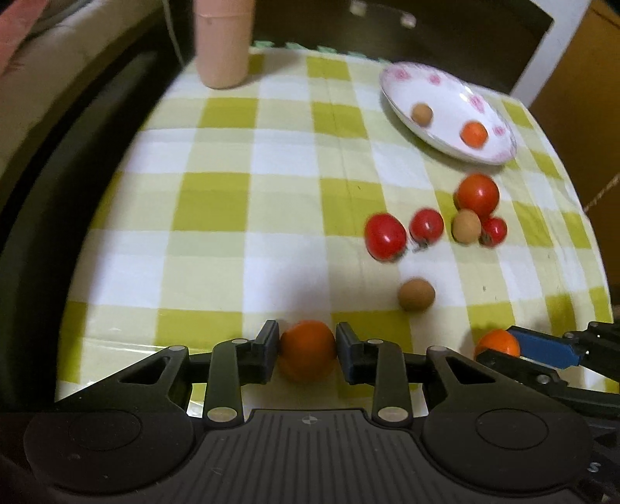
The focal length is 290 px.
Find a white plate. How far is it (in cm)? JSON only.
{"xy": [407, 84], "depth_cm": 30.8}
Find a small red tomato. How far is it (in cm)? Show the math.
Location: (384, 233)
Edges: (383, 213), (388, 261)
Size in the image = sqrt((388 - 383)**2 + (261 - 213)**2) = 48 px
Actual size ~ 3.3 cm
Depth = focal length * actual size / size in the image = 290 * 3.3 / 48 = 19.9 cm
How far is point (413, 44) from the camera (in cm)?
32.8
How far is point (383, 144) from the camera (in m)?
0.27
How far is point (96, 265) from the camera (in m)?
0.17
